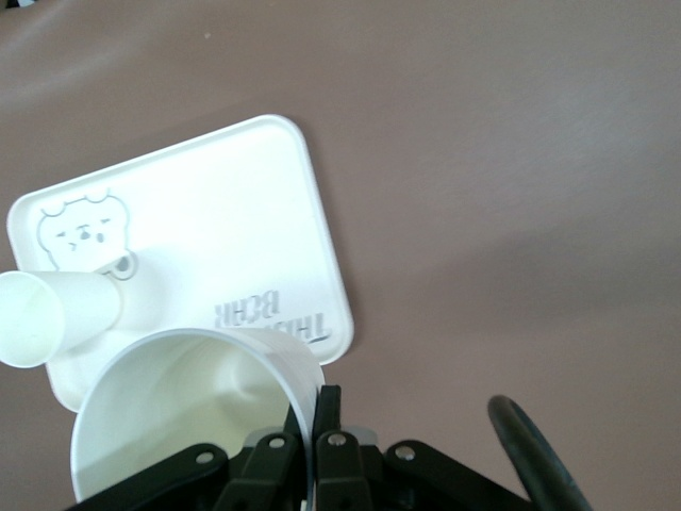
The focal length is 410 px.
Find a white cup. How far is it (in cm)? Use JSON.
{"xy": [40, 330], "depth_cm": 34.9}
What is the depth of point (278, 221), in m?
0.365
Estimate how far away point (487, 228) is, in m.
0.339
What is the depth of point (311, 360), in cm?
20.9
